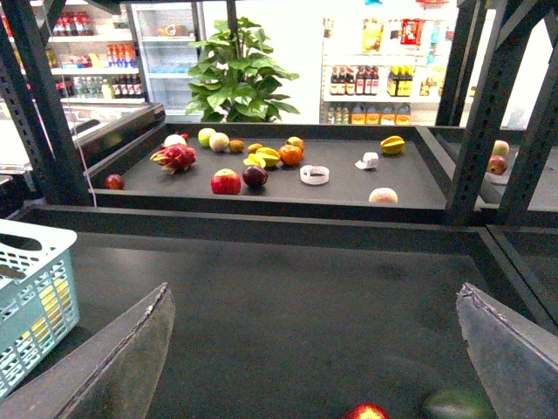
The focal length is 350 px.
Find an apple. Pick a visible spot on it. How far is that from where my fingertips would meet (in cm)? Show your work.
Where the fingertips would meet: pixel (306, 291), depth ~ 10.0 cm
Apple: pixel (225, 181), depth ~ 107.0 cm
Forward = object depth - fingertip depth = 107.0 - 10.0 = 97.0 cm
Right of the fingertips ~ -17.5 cm
Down from the fingertips ~ -12.3 cm
Distance = sqrt(forward**2 + right**2 + down**2) = sqrt(97.0**2 + (-17.5)**2 + (-12.3)**2) = 99.3 cm
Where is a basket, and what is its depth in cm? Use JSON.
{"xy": [39, 313], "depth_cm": 52.7}
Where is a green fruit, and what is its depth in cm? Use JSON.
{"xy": [446, 403], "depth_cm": 48.3}
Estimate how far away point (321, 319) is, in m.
0.68
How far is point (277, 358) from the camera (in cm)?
60.5
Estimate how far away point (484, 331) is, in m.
0.09
